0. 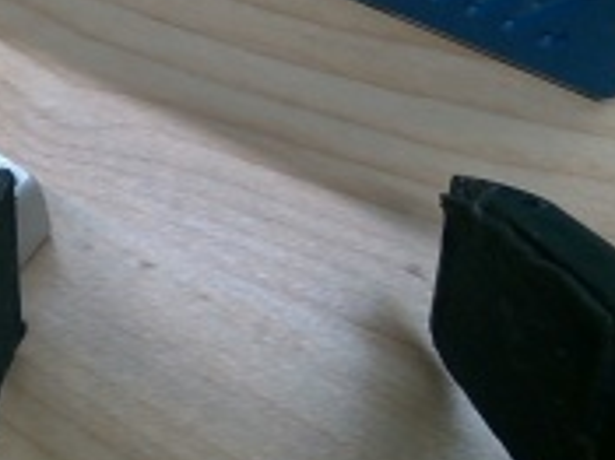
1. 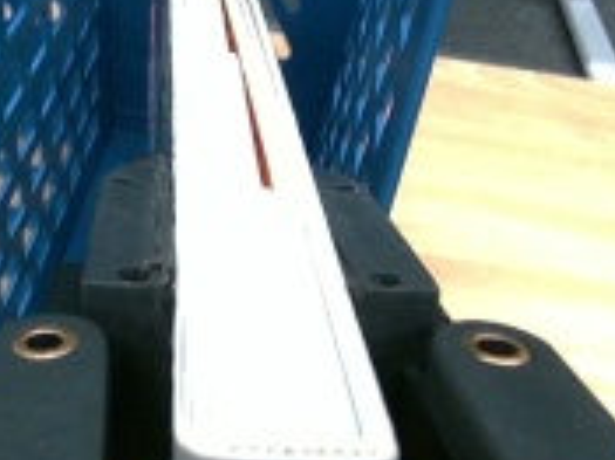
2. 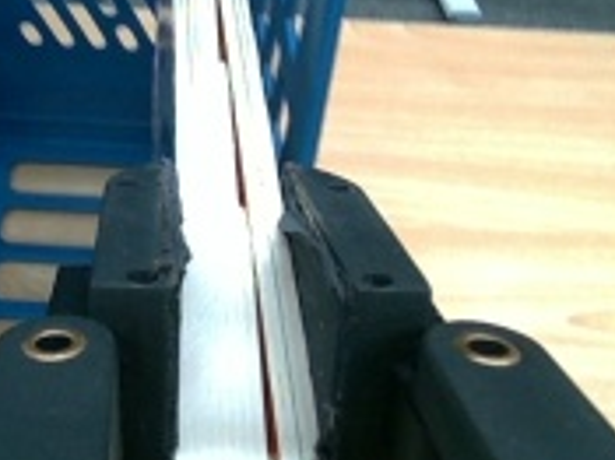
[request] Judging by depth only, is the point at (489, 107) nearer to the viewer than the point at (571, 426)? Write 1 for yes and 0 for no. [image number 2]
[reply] 0
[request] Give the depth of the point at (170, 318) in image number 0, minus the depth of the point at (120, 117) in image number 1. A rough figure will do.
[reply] -18 centimeters
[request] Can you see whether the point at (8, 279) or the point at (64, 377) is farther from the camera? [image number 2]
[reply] The point at (8, 279)
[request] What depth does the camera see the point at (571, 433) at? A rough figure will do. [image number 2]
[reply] 7 centimeters
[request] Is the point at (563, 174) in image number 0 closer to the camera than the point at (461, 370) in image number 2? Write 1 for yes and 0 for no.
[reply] 0
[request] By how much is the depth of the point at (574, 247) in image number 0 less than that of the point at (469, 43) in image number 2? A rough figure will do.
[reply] 30 centimeters
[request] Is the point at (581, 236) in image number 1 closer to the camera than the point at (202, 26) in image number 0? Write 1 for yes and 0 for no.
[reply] 0
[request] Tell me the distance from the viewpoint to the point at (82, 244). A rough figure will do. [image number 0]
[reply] 11 centimeters
